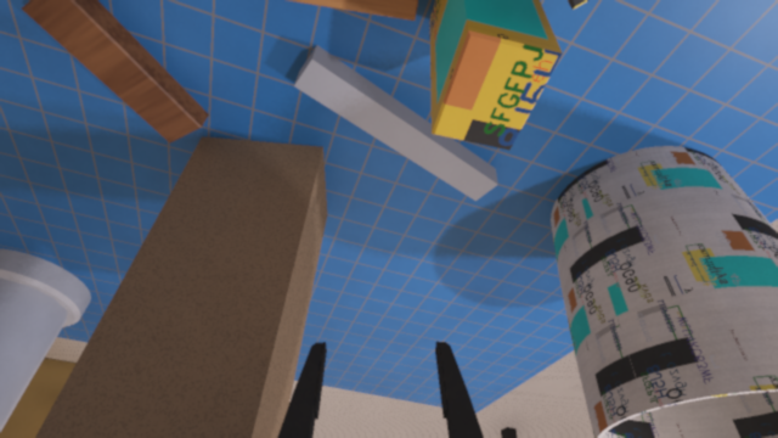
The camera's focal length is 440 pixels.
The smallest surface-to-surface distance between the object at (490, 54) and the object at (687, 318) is 9.6cm.
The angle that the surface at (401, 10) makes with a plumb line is 90°.
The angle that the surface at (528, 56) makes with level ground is 1°.
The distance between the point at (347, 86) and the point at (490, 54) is 9.7cm.
